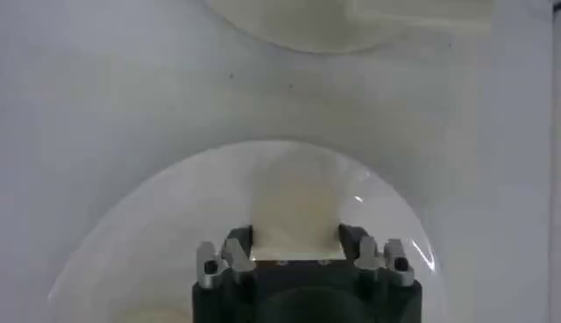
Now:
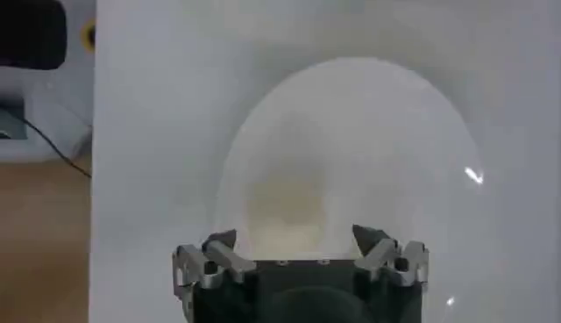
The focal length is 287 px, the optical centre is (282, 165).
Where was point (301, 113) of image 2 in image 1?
[186, 212]
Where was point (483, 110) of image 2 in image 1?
[452, 196]
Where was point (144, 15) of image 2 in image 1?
out of view
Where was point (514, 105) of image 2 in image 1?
[493, 190]
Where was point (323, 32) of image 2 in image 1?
[233, 95]
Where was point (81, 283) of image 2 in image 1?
out of view
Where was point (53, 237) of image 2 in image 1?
out of view
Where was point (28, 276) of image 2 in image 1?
out of view
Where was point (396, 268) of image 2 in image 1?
on the gripper
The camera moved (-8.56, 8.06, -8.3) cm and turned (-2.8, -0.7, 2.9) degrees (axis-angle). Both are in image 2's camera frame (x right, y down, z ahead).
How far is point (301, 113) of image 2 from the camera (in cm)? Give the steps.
In image 1: (186, 212)
Lens distortion: small
Without the rotation = (186, 212) rotated by (2.8, 0.7, -2.9) degrees = (193, 202)
Disparity in x = 193 - 301 = -108 px
Pixels from centre = 193 - 282 = -89 px
Depth = (focal length × move right - pixels from centre × move ahead) / disparity = (287 × (-8.56) - (-89) × (-8.3)) / (-108) = (-2456.72 - 738.7) / (-108) = -3195.42 / (-108) = 29.6 cm
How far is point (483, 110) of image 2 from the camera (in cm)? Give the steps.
In image 1: (452, 196)
Lens distortion: small
Without the rotation = (452, 196) rotated by (2.8, 0.7, -2.9) degrees = (457, 173)
Disparity in y = 173 - 110 = 63 px
Pixels from centre = 173 - 165 = 8 px
Depth = (focal length × move down - pixels from centre × move ahead) / disparity = (287 × 8.06 - 8 × (-8.3)) / 63 = (2313.22 - (-66.4)) / 63 = 2379.62 / 63 = 37.8 cm
